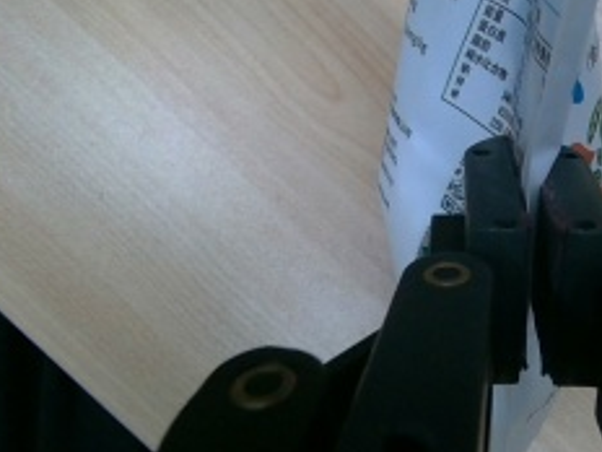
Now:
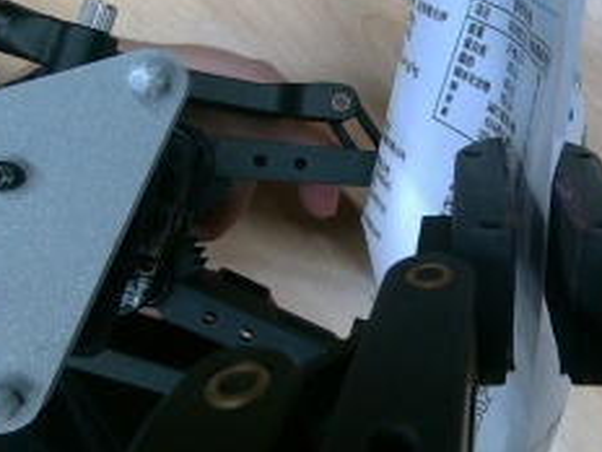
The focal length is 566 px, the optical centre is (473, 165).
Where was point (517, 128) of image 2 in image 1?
moved
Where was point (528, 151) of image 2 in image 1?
moved
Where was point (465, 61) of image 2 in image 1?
moved
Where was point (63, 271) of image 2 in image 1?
out of view
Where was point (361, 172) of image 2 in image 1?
moved
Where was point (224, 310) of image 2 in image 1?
moved
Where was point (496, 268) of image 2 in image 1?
on the gripper
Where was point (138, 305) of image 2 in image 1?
out of view
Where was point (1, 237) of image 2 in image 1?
out of view
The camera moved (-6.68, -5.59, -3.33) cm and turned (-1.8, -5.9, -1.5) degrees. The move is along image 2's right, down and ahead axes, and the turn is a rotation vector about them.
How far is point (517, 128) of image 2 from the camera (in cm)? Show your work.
Match in image 1: it moved, so can't triangulate
Depth ≈ 10.6 cm
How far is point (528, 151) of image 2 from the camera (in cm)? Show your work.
Match in image 1: it moved, so can't triangulate
Depth ≈ 9.9 cm
